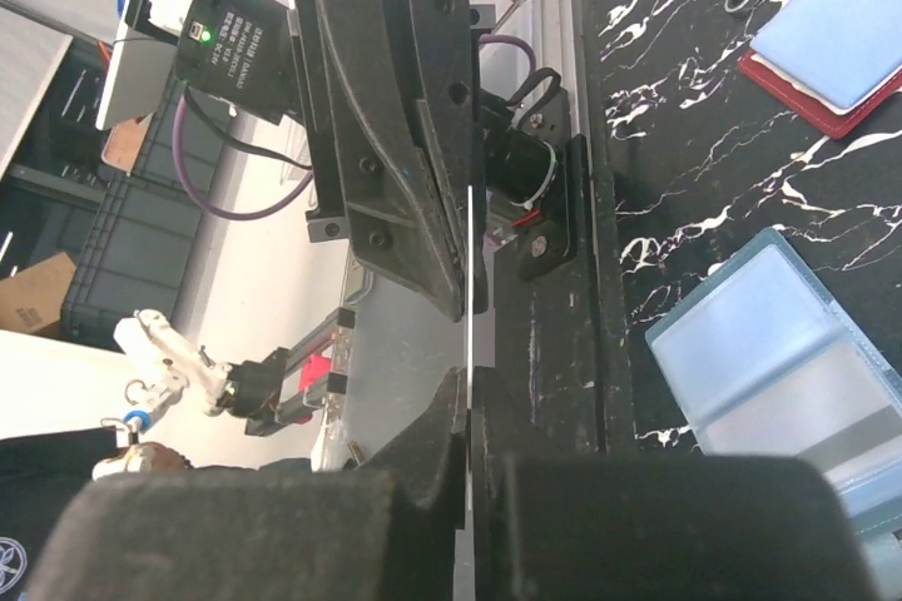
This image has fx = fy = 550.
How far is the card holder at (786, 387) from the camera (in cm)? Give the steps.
Actual size ~ 15.5 cm
Opposite edges: (697, 289), (898, 529)
Apparent size = sqrt((898 - 697)**2 + (529 - 289)**2) = 313 px
Distance from the camera = focal length * actual size / apparent size = 550 * 15.5 / 313 = 27.2 cm
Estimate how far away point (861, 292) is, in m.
0.266
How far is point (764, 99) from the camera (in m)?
0.343
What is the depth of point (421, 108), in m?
0.189
